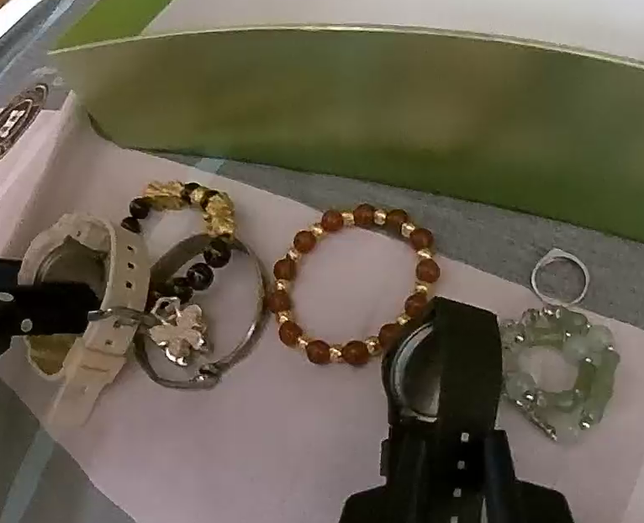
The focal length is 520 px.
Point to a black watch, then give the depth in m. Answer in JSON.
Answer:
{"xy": [452, 359], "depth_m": 0.116}

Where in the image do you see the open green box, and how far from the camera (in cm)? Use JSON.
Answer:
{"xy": [411, 106], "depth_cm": 14.9}

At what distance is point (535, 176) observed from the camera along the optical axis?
14.9 cm

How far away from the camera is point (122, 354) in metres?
0.180

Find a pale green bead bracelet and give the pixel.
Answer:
(563,367)

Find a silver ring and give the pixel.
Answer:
[562, 274]

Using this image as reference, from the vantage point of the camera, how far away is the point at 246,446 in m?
0.160

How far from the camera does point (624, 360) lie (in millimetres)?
133

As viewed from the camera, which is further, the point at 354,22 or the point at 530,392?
the point at 354,22

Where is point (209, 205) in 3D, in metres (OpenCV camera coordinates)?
(-0.045, -0.022, 0.200)

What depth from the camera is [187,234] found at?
21.5 cm

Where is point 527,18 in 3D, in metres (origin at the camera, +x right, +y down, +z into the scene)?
(0.094, -0.124, 0.223)

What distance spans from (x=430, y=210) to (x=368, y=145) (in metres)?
0.032

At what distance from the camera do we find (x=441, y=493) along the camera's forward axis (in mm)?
106

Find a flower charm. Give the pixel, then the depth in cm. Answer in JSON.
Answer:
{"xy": [179, 338], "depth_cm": 17.9}

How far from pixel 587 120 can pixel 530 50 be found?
0.085ft

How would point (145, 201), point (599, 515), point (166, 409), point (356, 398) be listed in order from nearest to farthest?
1. point (599, 515)
2. point (356, 398)
3. point (166, 409)
4. point (145, 201)

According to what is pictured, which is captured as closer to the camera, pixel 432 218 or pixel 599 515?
pixel 599 515

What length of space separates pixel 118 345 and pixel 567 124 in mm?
162

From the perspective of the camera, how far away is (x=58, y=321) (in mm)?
164

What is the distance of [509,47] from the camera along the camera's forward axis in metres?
0.113

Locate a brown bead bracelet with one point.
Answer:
(352, 283)

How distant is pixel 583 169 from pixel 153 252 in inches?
6.72
